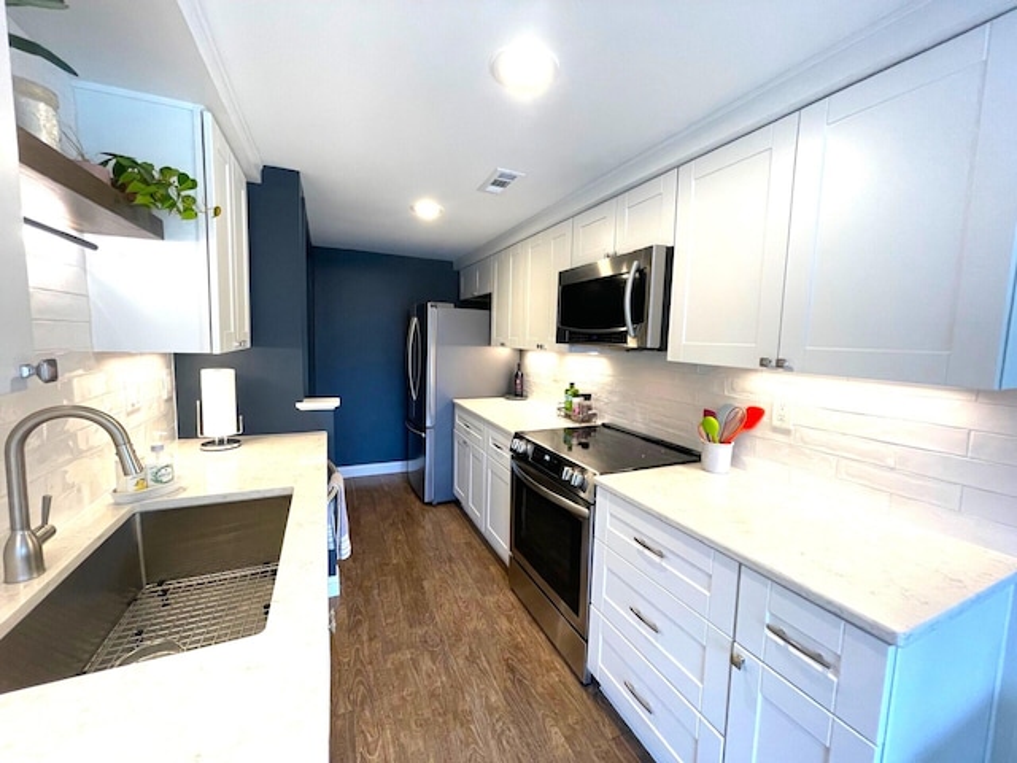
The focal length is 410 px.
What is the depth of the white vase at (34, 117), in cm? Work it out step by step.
Edge pixels: (13, 75), (58, 149)
True size ≈ 18.0 cm
Apparent size = sqrt((58 - 13)^2 + (149 - 75)^2) = 87 px
Distance from the camera = focal length * true size / apparent size = 410 * 18.0 / 87 = 84.8 cm
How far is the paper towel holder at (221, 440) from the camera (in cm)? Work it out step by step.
Edge pixels: (200, 400), (200, 449)
True size ≈ 23.7 cm
Apparent size = 449 - 400 = 49 px
Distance from the camera = focal length * true size / apparent size = 410 * 23.7 / 49 = 198.3 cm
